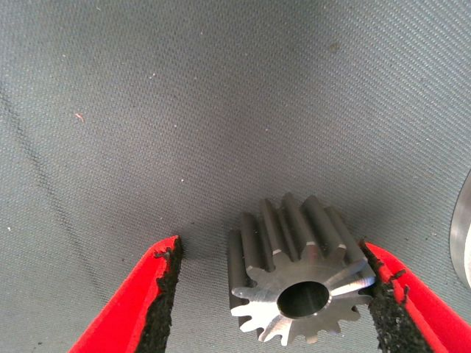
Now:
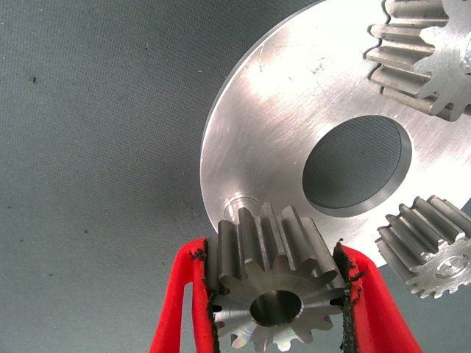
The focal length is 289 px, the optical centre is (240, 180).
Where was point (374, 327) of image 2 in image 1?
on the gripper
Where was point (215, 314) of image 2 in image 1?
on the gripper
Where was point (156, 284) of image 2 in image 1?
hidden
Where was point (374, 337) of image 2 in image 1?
on the gripper
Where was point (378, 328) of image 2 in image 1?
on the gripper
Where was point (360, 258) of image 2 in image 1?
on the gripper
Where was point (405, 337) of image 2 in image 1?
on the gripper
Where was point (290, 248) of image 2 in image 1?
on the gripper
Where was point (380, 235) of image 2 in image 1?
out of view
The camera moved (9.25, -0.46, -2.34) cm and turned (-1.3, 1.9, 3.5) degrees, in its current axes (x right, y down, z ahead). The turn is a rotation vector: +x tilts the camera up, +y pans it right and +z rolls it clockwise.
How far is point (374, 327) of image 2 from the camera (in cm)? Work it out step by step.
Same point in image 1: it moves with the camera, so can't triangulate
Depth by eye ≈ 6.8 cm
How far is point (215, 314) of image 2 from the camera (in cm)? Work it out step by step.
Same point in image 1: it moves with the camera, so can't triangulate
Depth by eye ≈ 8.1 cm
